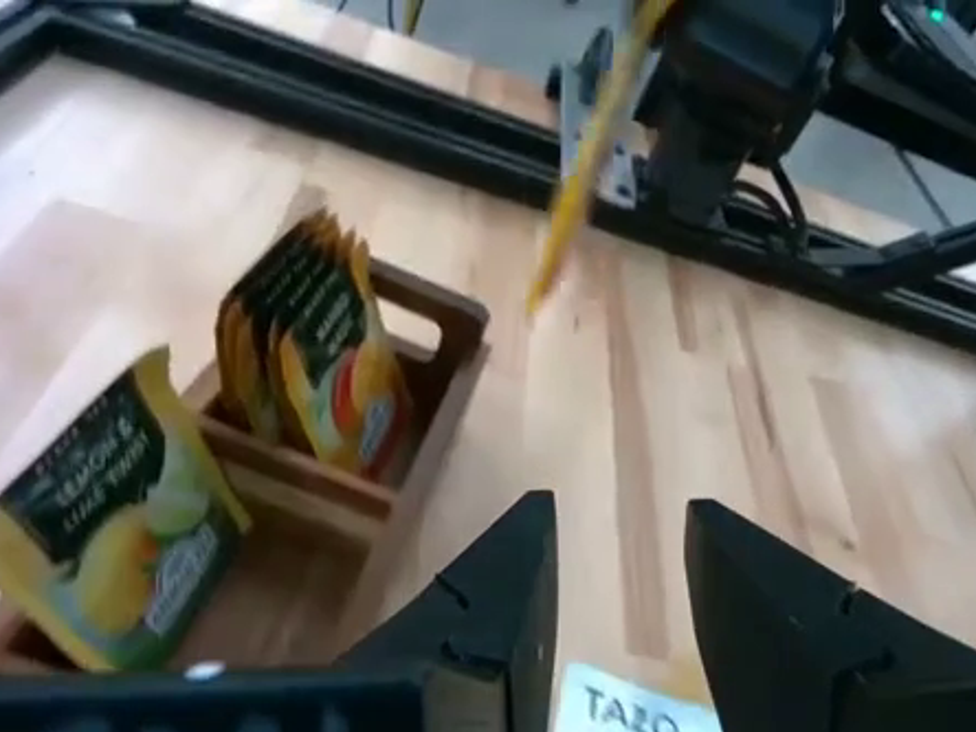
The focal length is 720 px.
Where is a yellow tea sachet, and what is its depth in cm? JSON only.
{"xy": [104, 539], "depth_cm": 16.7}
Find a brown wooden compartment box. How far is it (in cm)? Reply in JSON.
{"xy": [324, 513], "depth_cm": 21.7}
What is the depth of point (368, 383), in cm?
24.2
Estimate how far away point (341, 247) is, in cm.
23.1
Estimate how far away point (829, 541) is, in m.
0.34
